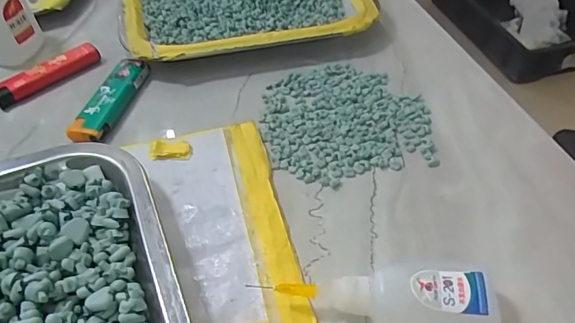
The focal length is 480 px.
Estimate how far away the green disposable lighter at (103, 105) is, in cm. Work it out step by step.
Edges: (142, 61), (78, 142)
Real size ≈ 6.9 cm
Size in pixels = √((142 - 78)² + (142 - 61)²) = 103 px
Depth = focal length · real size / size in pixels = 480 · 6.9 / 103 = 32.2 cm
